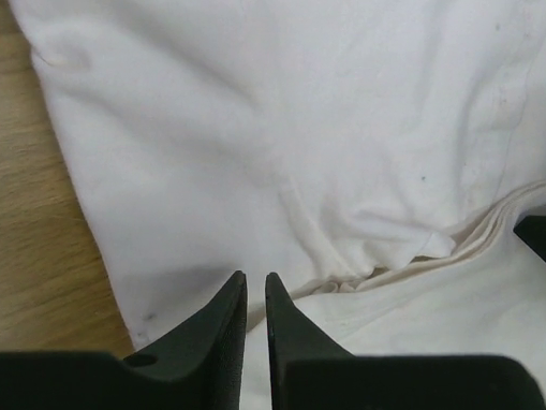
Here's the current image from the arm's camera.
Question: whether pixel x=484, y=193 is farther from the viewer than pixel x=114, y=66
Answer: Yes.

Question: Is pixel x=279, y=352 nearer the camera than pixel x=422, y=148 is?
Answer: Yes.

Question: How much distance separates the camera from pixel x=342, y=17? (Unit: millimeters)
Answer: 158 mm.

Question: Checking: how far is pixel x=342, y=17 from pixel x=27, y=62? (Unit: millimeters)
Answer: 108 mm.

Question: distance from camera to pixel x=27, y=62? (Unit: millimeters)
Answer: 130 mm.

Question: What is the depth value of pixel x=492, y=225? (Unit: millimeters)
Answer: 212 mm.

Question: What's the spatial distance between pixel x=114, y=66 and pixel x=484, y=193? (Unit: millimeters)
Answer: 178 mm.

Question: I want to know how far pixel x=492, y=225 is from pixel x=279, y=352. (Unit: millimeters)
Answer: 175 mm.

